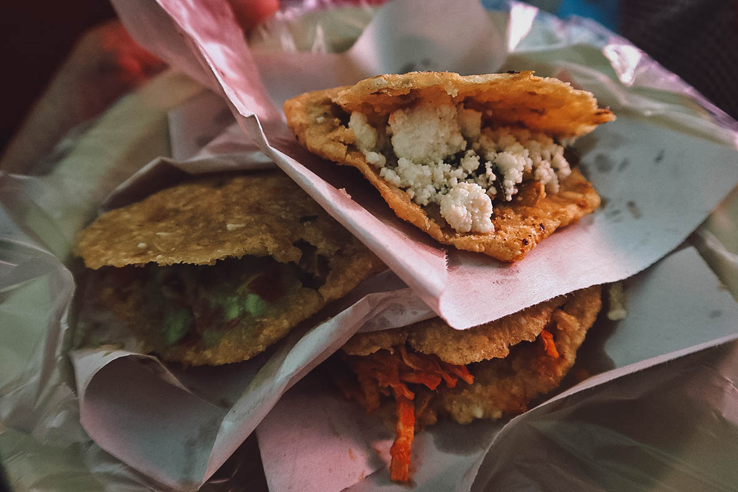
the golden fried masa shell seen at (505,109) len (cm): 12.0
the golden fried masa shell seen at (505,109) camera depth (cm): 24.4
